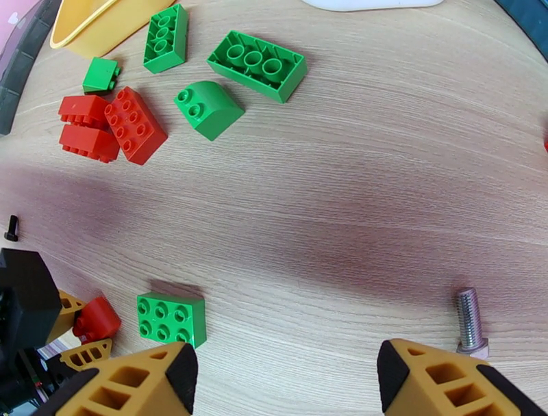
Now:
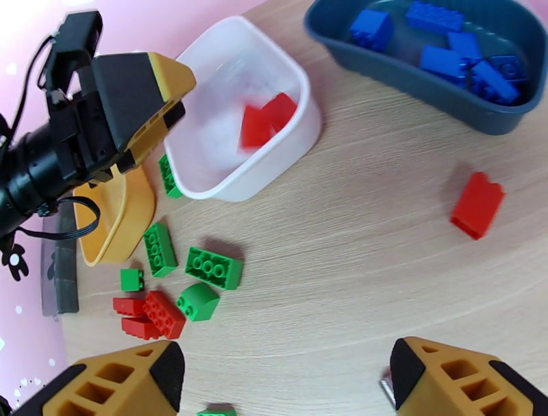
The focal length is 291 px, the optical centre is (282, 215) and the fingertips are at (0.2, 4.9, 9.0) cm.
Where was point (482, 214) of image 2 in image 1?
out of view
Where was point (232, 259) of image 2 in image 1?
[302, 57]
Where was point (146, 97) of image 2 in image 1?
out of view
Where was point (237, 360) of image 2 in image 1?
[241, 214]
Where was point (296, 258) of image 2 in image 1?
[387, 95]
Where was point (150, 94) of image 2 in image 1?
out of view
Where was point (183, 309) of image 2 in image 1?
[187, 107]
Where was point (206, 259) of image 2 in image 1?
[254, 49]
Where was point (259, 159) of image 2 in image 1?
out of view
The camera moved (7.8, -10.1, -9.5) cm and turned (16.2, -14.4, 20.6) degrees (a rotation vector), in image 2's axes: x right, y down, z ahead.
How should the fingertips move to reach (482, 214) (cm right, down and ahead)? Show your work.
In image 1: out of view, so can't triangulate
Depth: about 16.9 cm
Right of the camera: about 14.4 cm
Down from the camera: about -0.1 cm
Offset = (right, down, depth) - fingertips = (14.4, -0.1, 16.9) - (0.2, 4.9, 9.0) = (14.2, -5.0, 7.9) cm
Between the fingers? no
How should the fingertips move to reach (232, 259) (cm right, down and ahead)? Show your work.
In image 1: (302, 57)
Lens distortion: too large to triangulate
Depth: about 27.7 cm
Right of the camera = (x - centre x) * depth / focal length = (232 - 282) * 27.7 / 291 = -4.8 cm
Down from the camera = (y - centre y) * depth / focal length = (259 - 215) * 27.7 / 291 = 4.2 cm
Offset = (right, down, depth) - fingertips = (-4.8, 4.2, 27.7) - (0.2, 4.9, 9.0) = (-5.0, -0.7, 18.7) cm
Between the fingers? no
